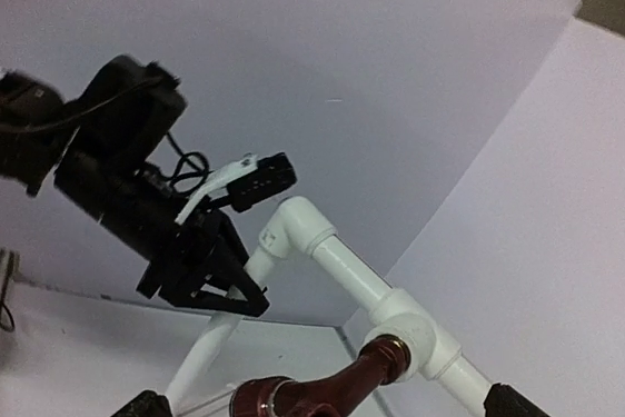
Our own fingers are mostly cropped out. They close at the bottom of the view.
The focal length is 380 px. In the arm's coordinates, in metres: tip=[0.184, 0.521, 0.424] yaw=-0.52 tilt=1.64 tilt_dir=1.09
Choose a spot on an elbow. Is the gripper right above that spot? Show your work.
Elbow: at (301, 225)
Spot straight below the gripper: below the picture
Offset right in the picture ≈ -0.001 m
Offset up in the picture ≈ 0.194 m
Picture right, in the arm's axes = (cos(yaw), sin(yaw)) = (cos(-0.52), sin(-0.52)) = (0.868, -0.497)
Picture up, in the arm's axes = (-sin(yaw), cos(yaw)) = (0.497, 0.868)
Move = offset right · picture right + offset up · picture up = -0.001 · (0.868, -0.497) + 0.194 · (0.497, 0.868) = (0.096, 0.169) m
Target = tip + move = (0.184, 0.521) + (0.096, 0.169) = (0.280, 0.690) m
Distance to move = √(0.096² + 0.169²) = 0.194 m
Lined up (within 0.02 m)? 0.194 ≥ 0.02, so no
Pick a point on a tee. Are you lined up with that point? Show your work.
Tee: at (418, 339)
Spot straight below the gripper: below the picture
Offset right in the picture ≈ 0.083 m
Offset up in the picture ≈ 0.111 m
Picture right, in the arm's axes = (cos(yaw), sin(yaw)) = (cos(-0.52), sin(-0.52)) = (0.868, -0.497)
Picture up, in the arm's axes = (-sin(yaw), cos(yaw)) = (0.497, 0.868)
Move = offset right · picture right + offset up · picture up = 0.083 · (0.868, -0.497) + 0.111 · (0.497, 0.868) = (0.127, 0.055) m
Target = tip + move = (0.184, 0.521) + (0.127, 0.055) = (0.311, 0.576) m
Distance to move = √(0.127² + 0.055²) = 0.138 m
Lined up (within 0.02 m)? 0.138 ≥ 0.02, so no
